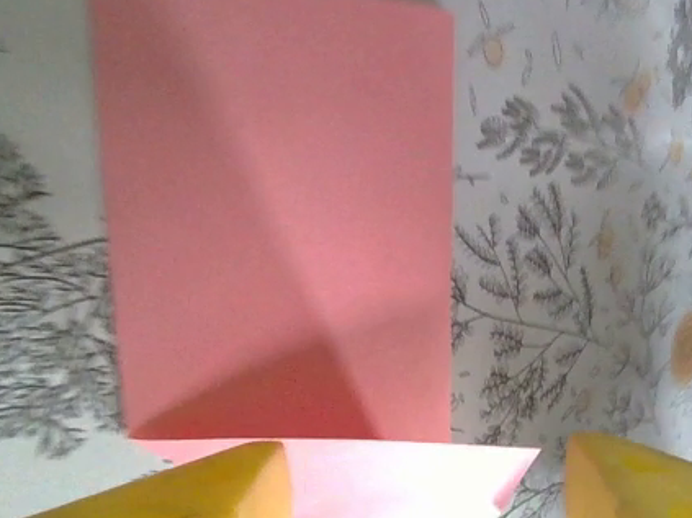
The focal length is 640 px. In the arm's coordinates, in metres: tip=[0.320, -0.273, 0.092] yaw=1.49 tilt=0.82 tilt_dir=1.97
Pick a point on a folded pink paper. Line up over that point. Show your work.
Folded pink paper: pixel (277, 169)
Going straight down, the gripper lands at: (198, 358)
Error right in the image ~ 0.023 m
Error up in the image ~ 0.044 m
Image right, in the arm's axes = (cos(yaw), sin(yaw)) = (cos(1.49), sin(1.49)) = (0.081, 0.997)
Image up, in the arm's axes = (-sin(yaw), cos(yaw)) = (-0.997, 0.081)
Move = error right * image right + error up * image up = 0.023 * (0.081, 0.997) + 0.044 * (-0.997, 0.081) = (-0.042, 0.026) m
New position = tip + move = (0.320, -0.273) + (-0.042, 0.026) = (0.278, -0.247) m
Distance to move = sqrt((-0.042)**2 + 0.026**2) = 0.049 m
Lined up before the move (within 0.02 m)? 0.049 >= 0.02, so no
